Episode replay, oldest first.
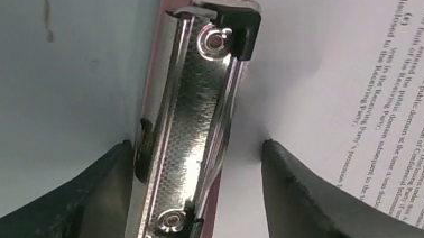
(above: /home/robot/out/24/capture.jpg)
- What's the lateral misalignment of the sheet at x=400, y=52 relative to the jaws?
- 7.2 cm right
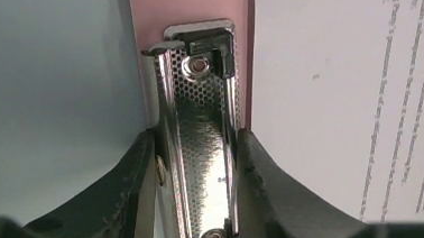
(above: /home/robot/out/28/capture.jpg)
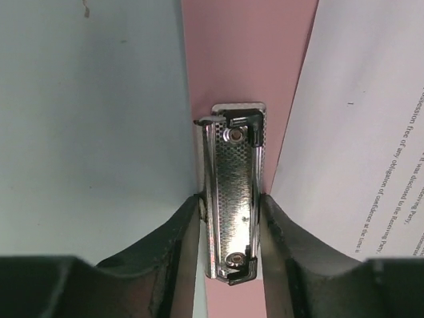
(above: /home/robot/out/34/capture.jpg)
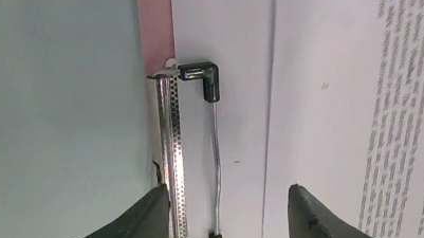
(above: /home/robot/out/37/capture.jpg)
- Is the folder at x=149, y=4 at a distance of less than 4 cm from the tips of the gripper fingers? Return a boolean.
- false
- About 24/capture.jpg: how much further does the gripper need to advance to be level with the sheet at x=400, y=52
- 2.8 cm
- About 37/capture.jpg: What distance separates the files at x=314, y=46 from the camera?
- 17.4 cm
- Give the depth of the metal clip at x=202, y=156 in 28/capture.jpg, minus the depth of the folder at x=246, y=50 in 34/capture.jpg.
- 2.9 cm
